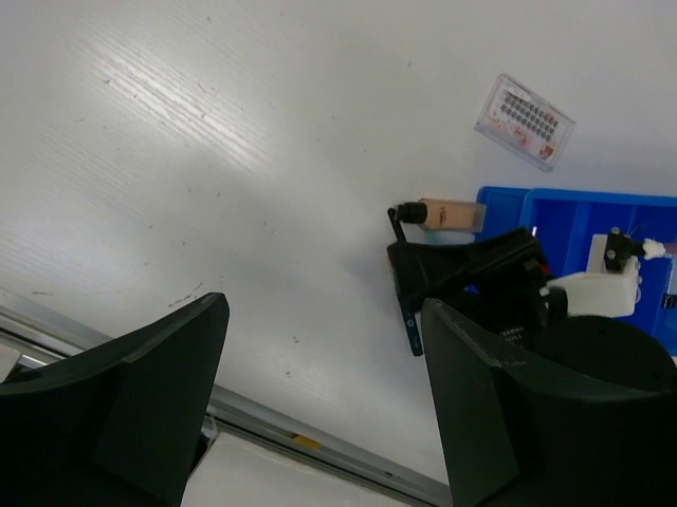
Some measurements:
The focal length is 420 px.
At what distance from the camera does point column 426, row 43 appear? 42 centimeters from the camera.
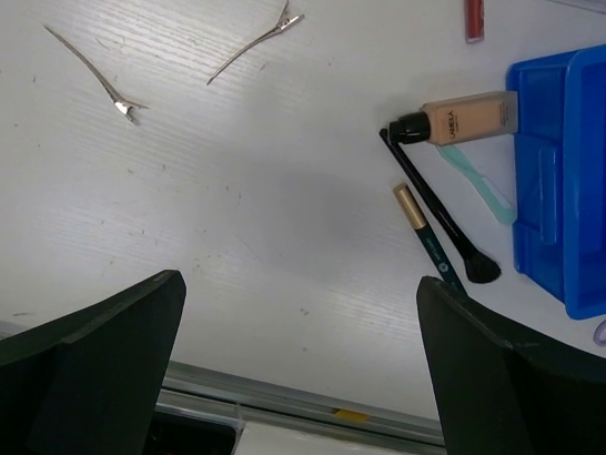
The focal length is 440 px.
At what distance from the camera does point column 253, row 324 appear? 40 centimeters from the camera.
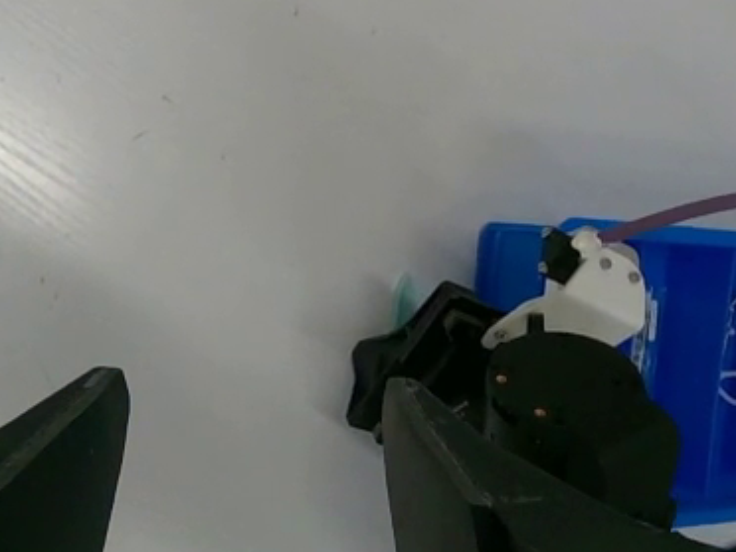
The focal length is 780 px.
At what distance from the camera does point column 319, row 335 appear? 49 centimeters from the camera.
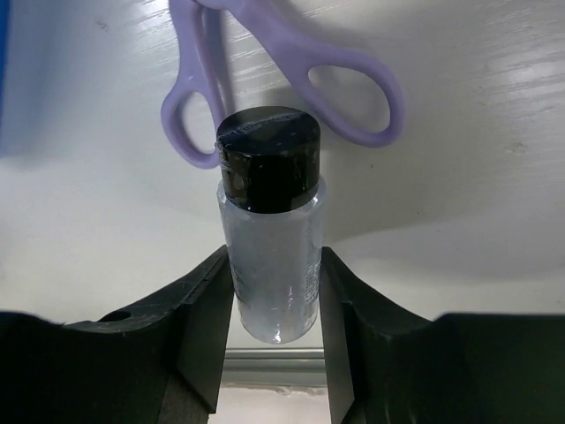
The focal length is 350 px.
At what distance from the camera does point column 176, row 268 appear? 19 centimeters from the camera.
